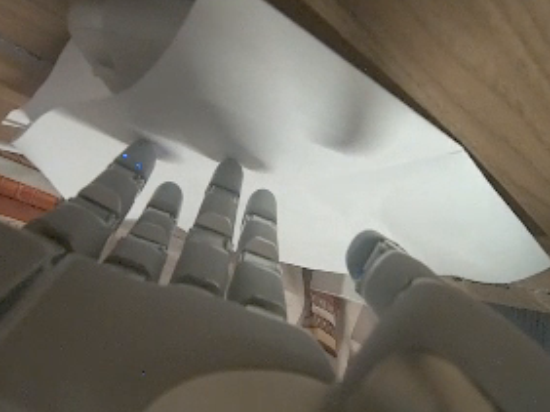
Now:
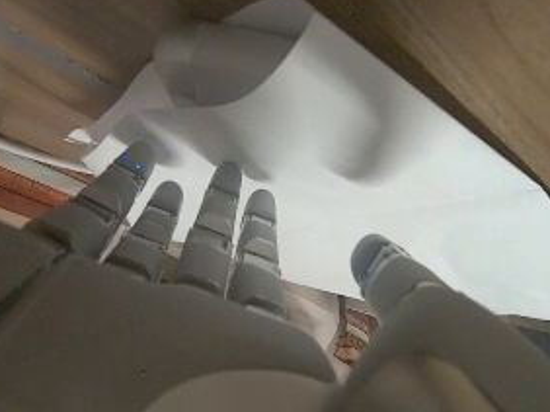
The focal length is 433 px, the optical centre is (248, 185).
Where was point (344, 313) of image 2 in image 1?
[308, 293]
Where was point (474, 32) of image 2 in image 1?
out of view
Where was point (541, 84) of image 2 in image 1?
[443, 46]
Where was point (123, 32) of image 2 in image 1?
[43, 1]
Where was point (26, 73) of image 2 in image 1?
out of view
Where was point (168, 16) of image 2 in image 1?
out of view
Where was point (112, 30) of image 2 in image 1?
out of view
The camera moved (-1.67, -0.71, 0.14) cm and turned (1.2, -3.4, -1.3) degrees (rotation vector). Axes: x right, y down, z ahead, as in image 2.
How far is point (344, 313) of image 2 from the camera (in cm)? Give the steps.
Same point in image 1: (308, 293)
Lens distortion: small, but non-square pixels can throw off triangulation
Depth by eye ≈ 73.5 cm
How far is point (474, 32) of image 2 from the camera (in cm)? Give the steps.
Same point in image 1: out of view, so can't triangulate
Depth by eye ≈ 10.8 cm
